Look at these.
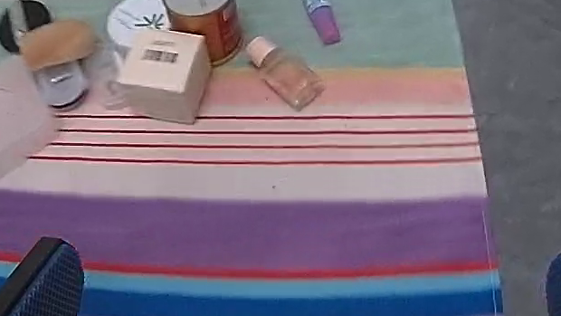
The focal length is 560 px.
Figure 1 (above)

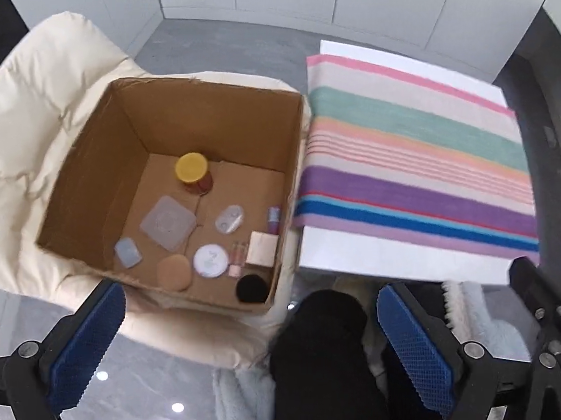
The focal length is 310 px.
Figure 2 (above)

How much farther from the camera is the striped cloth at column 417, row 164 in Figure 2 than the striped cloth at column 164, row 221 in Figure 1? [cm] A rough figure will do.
17
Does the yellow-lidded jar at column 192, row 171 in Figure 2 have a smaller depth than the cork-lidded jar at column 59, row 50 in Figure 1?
No.
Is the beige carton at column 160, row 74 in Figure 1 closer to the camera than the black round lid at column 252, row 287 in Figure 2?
Yes.
